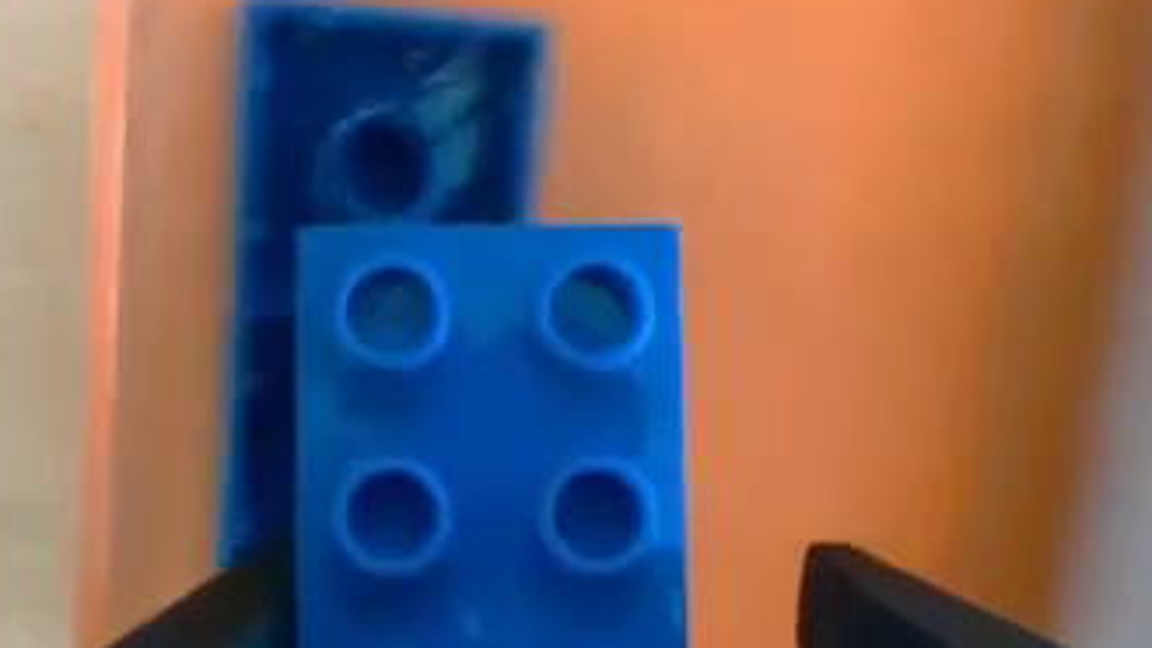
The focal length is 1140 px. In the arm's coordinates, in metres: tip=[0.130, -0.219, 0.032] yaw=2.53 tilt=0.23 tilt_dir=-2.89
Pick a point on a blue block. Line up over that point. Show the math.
Blue block: at (491, 618)
Going straight down, the gripper lands at: (563, 604)
Error right in the image: about -0.010 m
Error up in the image: about 0.006 m
Image right, in the arm's axes = (cos(yaw), sin(yaw)) = (cos(2.53), sin(2.53)) = (-0.819, 0.574)
Image up, in the arm's axes = (-sin(yaw), cos(yaw)) = (-0.574, -0.819)
Move = error right * image right + error up * image up = -0.010 * (-0.819, 0.574) + 0.006 * (-0.574, -0.819) = (0.005, -0.011) m
Target = tip + move = (0.130, -0.219) + (0.005, -0.011) = (0.135, -0.230) m
Distance to move = sqrt(0.005^2 + (-0.011)^2) = 0.012 m
Lined up before the move (within 0.02 m)? 0.012 < 0.02, so yes
